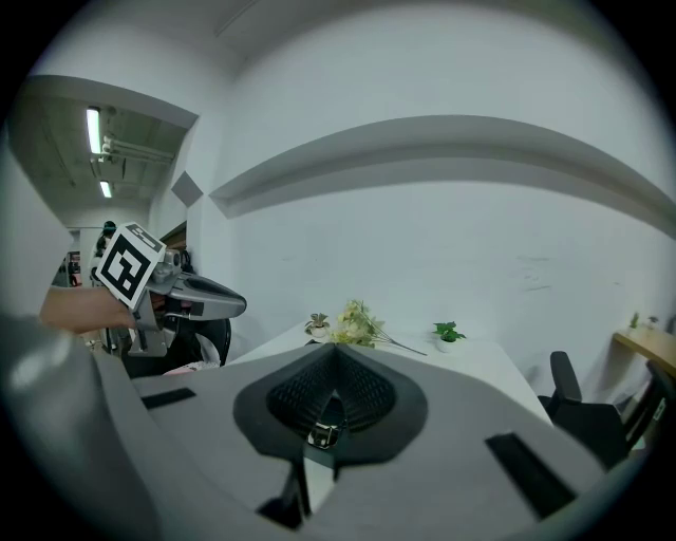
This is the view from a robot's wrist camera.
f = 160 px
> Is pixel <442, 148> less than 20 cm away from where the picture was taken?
no
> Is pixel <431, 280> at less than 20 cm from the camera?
no
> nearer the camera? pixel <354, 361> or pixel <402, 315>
pixel <354, 361>
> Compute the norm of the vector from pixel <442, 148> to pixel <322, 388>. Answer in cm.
72.8 cm
